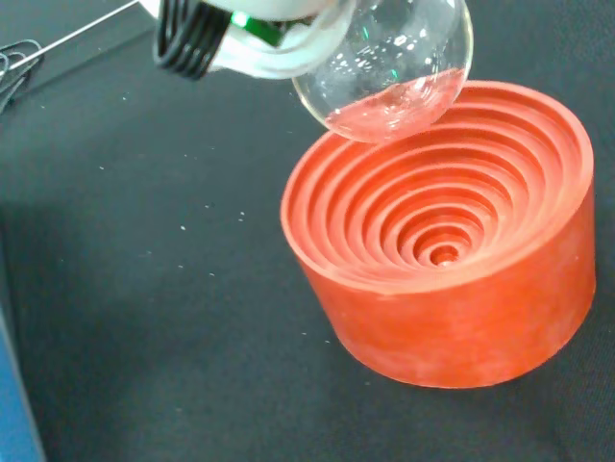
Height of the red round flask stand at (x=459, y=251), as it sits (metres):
0.05
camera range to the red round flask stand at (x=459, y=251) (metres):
0.21
